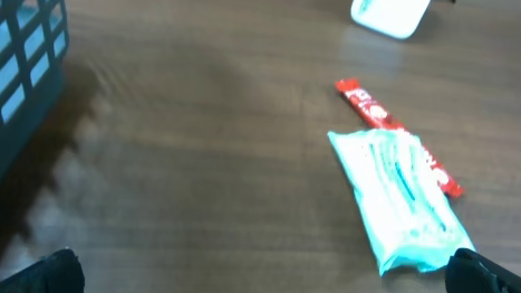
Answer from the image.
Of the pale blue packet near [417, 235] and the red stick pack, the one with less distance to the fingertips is the pale blue packet.
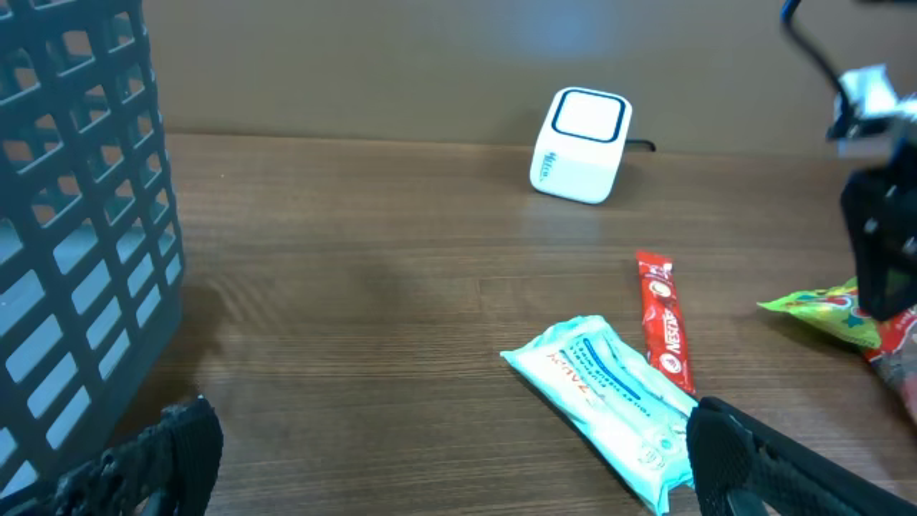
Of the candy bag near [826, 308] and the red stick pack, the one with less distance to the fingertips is the red stick pack.
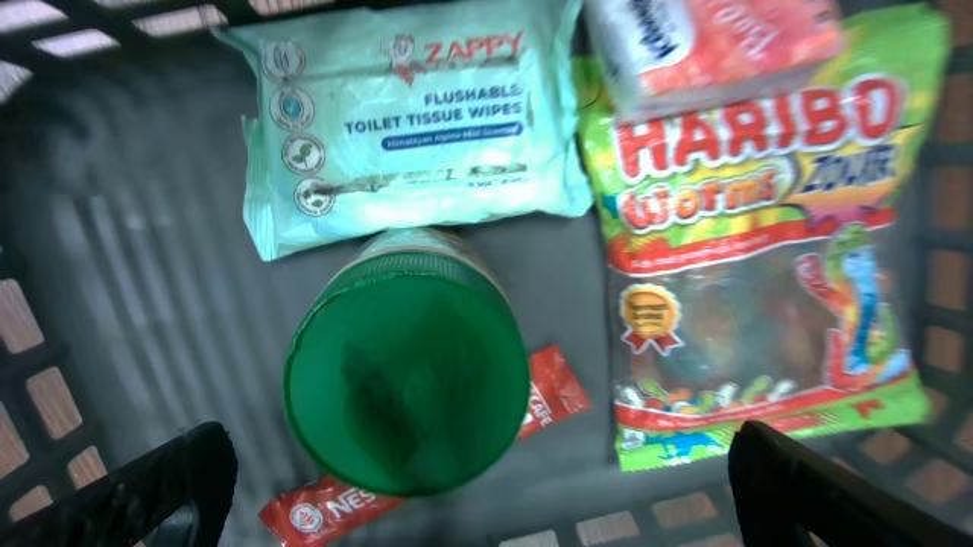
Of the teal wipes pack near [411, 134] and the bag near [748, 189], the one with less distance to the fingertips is the teal wipes pack.
